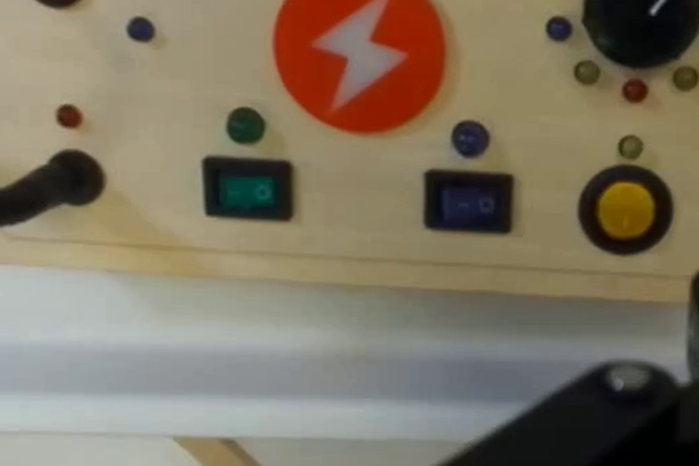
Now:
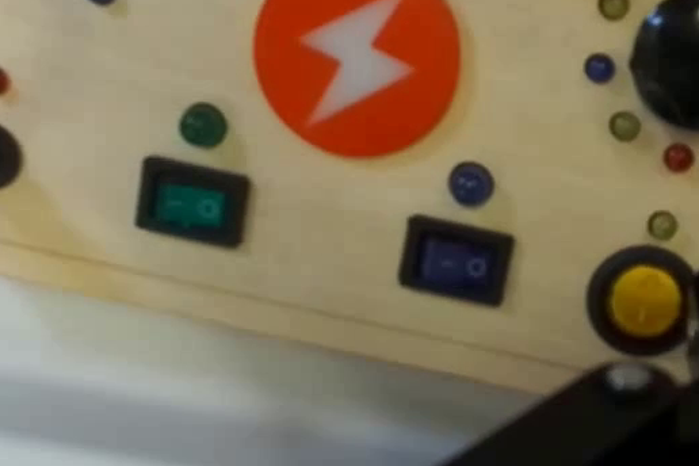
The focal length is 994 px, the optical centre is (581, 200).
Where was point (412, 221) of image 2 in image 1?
[427, 175]
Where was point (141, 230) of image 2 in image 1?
[211, 218]
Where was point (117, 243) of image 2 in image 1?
[193, 230]
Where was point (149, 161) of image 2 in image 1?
[207, 161]
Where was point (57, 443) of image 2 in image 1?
[176, 395]
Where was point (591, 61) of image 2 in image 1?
[551, 24]
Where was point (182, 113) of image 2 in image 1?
[226, 118]
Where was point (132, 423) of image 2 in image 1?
[229, 370]
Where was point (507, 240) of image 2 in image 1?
[507, 178]
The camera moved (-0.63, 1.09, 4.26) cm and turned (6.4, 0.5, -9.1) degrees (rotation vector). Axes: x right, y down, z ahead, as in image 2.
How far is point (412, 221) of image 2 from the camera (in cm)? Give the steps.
Match in image 1: (427, 175)
Lens distortion: small
Corrected for the turn = (427, 175) rotated by (-6.4, -0.5, 9.1) degrees = (415, 261)
Parallax in y = 261 - 221 = 40 px
Pixels from centre = 261 - 200 = 61 px
Depth = (focal length * move down - pixels from centre * move ahead) / parallax = (994 * 1.09 - 61 * 4.26) / 40 = (1083.46 - 259.86) / 40 = 823.6 / 40 = 20.6 cm
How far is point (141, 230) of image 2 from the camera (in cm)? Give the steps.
Match in image 1: (211, 218)
Lens distortion: small
Corrected for the turn = (211, 218) rotated by (-6.4, -0.5, 9.1) degrees = (192, 269)
Parallax in x = 192 - 141 = 51 px
Pixels from centre = 192 - 581 = -389 px
Depth = (focal length * move right - pixels from centre * move ahead) / parallax = (994 * (-0.63) - (-389) * 4.26) / 51 = (-626.22 - (-1657.14)) / 51 = 1030.92 / 51 = 20.2 cm
